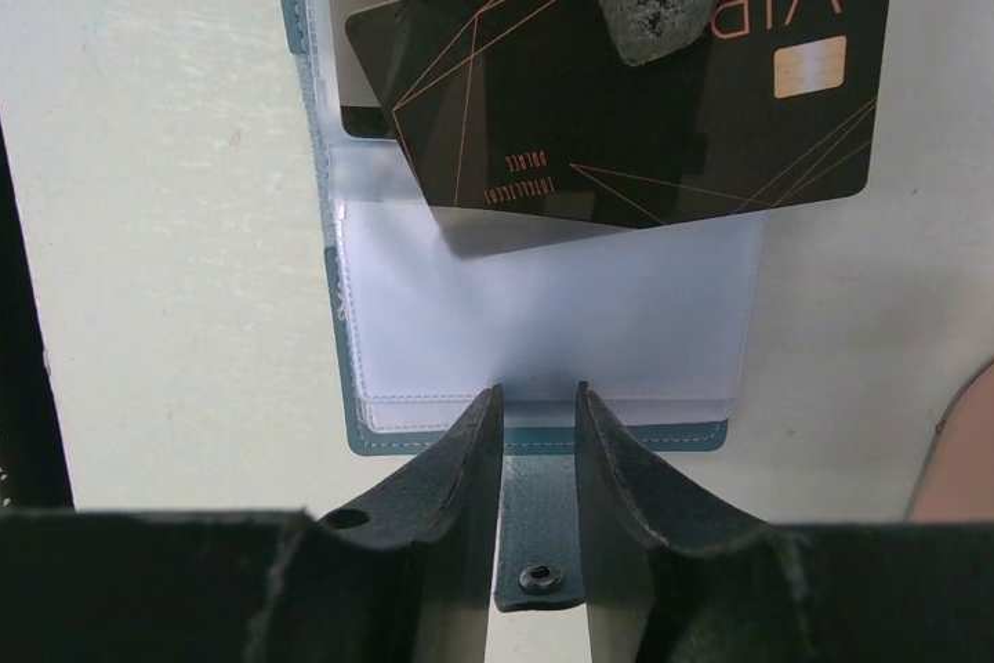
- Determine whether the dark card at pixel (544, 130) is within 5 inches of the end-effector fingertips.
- yes
